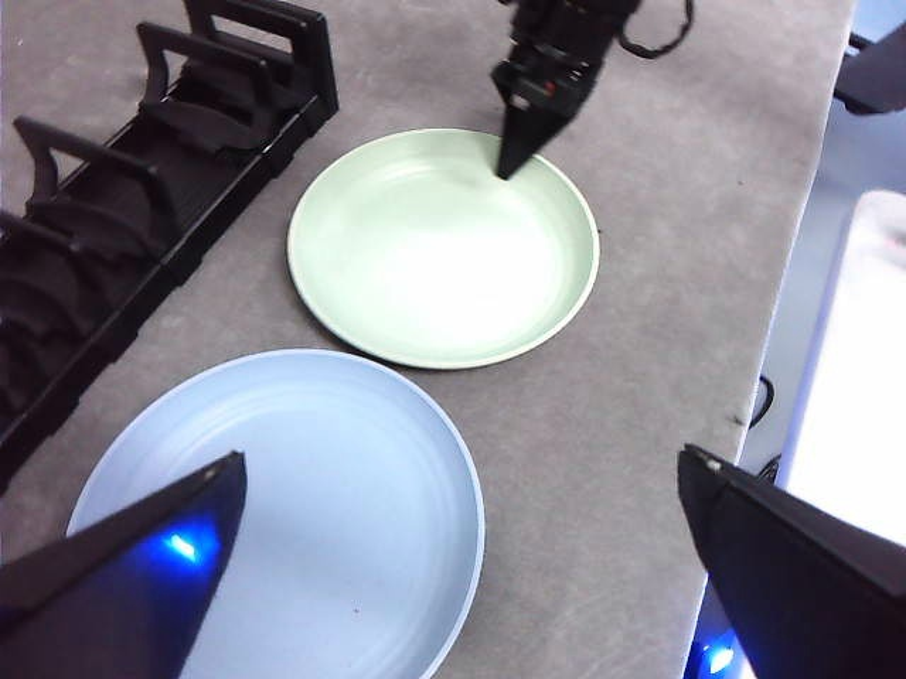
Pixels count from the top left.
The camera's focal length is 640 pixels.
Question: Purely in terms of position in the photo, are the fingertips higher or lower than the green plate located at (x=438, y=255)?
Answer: Lower

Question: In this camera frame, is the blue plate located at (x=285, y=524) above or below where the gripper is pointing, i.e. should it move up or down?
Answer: Down

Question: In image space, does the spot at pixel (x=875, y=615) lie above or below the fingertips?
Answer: Below

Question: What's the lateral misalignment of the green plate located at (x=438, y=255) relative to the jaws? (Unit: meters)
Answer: Left by 0.018 meters

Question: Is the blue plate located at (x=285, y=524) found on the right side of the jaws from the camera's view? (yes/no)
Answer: No

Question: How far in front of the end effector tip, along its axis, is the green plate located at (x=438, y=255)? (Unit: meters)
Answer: 0.315 meters

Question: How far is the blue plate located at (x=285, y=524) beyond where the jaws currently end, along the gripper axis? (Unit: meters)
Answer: 0.166 meters

